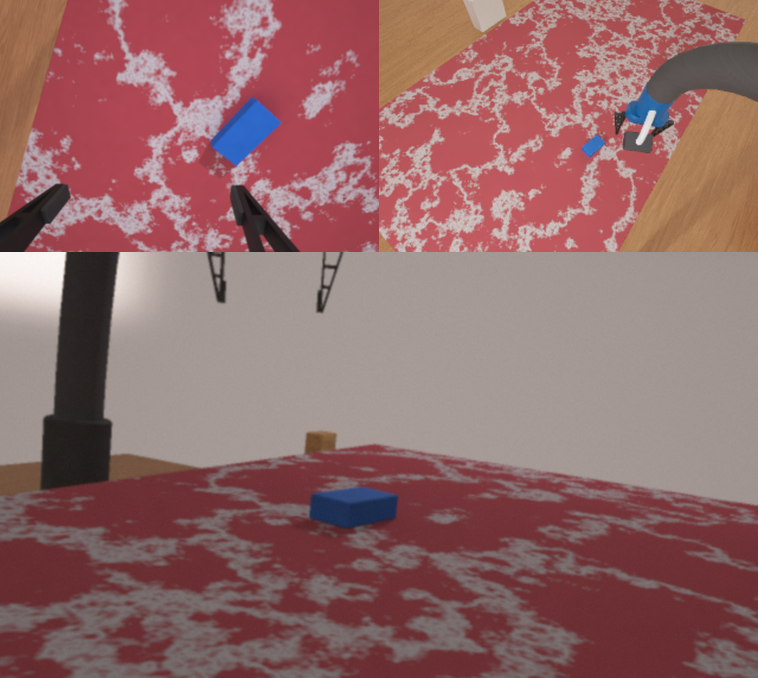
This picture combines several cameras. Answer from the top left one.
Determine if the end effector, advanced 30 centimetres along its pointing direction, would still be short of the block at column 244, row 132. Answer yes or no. No.
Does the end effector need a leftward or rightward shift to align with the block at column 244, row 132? Right.
